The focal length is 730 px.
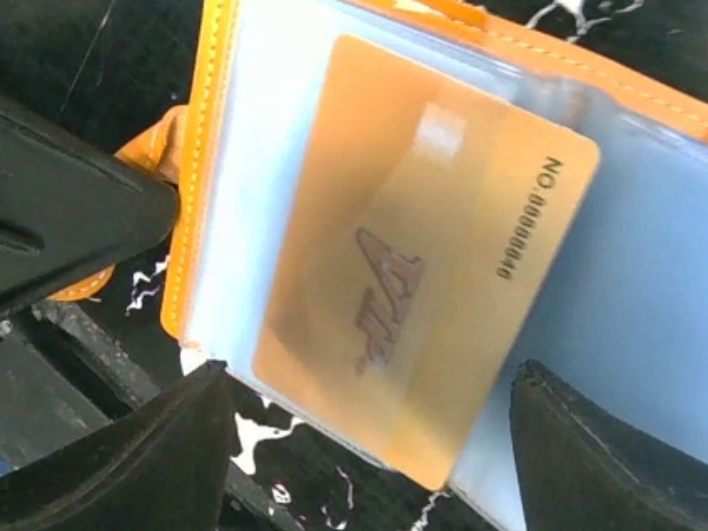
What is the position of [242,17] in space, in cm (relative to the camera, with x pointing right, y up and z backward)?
(-2.2, 4.9, -14.5)

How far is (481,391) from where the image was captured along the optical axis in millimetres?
149

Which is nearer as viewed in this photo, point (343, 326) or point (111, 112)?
point (343, 326)

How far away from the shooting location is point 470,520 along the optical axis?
18.3 cm

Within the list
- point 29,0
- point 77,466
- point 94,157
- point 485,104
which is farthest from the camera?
point 29,0

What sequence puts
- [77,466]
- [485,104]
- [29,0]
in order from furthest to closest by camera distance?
[29,0] > [485,104] > [77,466]

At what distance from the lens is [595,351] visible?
0.463ft

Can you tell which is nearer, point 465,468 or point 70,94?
point 465,468

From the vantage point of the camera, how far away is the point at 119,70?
177mm

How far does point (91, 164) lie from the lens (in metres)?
0.153

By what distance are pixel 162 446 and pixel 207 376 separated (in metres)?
0.033

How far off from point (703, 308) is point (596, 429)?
1.75 inches

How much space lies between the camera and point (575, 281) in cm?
14.0

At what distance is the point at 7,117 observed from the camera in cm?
13.4

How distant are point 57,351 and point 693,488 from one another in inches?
8.15

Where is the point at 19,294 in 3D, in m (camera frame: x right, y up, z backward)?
(-0.067, -0.006, -0.147)

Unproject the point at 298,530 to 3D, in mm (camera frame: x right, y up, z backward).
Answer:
(-17, -79, -215)

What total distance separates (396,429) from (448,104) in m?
0.074

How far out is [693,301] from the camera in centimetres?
13.1

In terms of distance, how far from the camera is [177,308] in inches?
7.37

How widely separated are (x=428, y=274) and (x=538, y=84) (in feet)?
0.138

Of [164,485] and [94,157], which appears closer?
[164,485]

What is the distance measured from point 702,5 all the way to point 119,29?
0.126 metres
